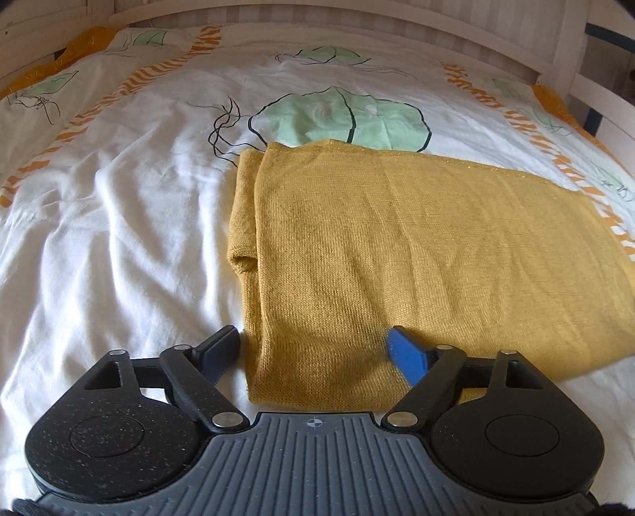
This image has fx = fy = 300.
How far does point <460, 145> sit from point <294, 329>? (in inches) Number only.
12.1
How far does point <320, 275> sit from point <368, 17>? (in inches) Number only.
43.3
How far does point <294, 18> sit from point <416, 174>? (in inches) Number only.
38.8
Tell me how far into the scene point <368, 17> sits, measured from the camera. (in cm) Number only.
77.0
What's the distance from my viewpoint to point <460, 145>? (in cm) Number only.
30.6
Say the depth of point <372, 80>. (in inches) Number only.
20.1
